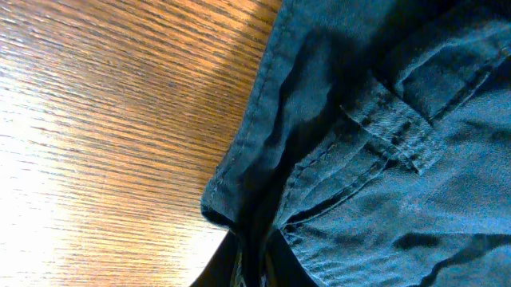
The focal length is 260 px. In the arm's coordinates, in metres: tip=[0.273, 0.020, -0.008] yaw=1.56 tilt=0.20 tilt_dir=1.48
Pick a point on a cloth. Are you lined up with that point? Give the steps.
Cloth: pixel (357, 195)
Spot straight below the gripper: (253, 235)
Gap right in the image ≈ 0.040 m
Gap up in the image ≈ 0.013 m
Image right, in the arm's axes = (cos(yaw), sin(yaw)) = (cos(1.56), sin(1.56)) = (0.011, 1.000)
Image up, in the arm's axes = (-sin(yaw), cos(yaw)) = (-1.000, 0.011)
Move = gap right · image right + gap up · image up = 0.040 · (0.011, 1.000) + 0.013 · (-1.000, 0.011) = (-0.013, 0.040) m
New position = tip + move = (0.273, 0.020) + (-0.013, 0.040) = (0.260, 0.060) m
Length of the move = √((-0.013)² + 0.040²) = 0.042 m
Lined up (within 0.02 m)? 0.042 ≥ 0.02, so no
